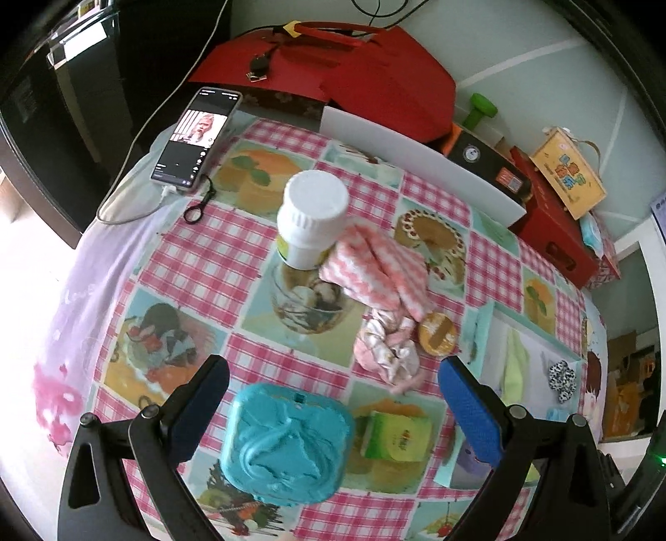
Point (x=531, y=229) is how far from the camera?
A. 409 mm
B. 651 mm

A

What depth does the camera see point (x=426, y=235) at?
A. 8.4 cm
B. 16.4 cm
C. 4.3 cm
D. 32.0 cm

D

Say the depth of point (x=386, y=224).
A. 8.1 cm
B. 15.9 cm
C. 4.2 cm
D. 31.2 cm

D

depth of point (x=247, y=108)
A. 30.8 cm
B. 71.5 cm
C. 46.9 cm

C

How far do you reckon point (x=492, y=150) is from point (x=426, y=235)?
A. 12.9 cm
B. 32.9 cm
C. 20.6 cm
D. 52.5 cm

C

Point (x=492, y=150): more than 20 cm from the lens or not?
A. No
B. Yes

B

